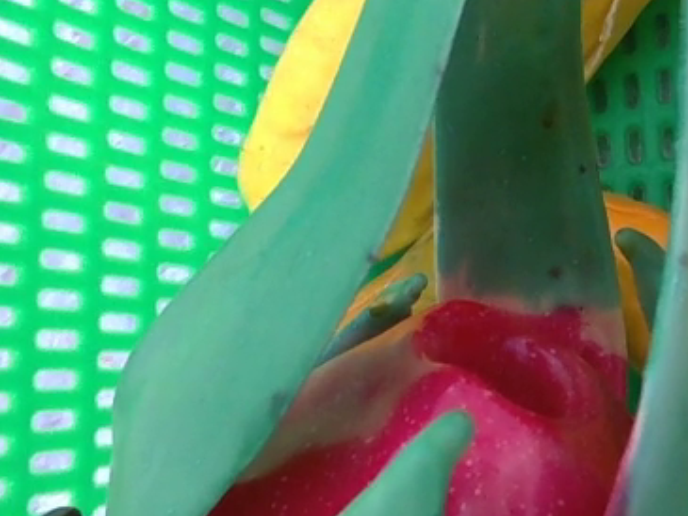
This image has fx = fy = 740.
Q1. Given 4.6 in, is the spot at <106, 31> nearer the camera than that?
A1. No

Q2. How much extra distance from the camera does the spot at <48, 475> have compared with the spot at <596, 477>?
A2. Around 2.9 in

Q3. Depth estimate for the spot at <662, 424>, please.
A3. Around 2.3 in

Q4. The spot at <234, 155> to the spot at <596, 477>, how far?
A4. Around 4.8 in

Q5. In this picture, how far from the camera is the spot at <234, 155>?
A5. Around 6.6 in

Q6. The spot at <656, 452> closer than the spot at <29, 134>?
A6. Yes

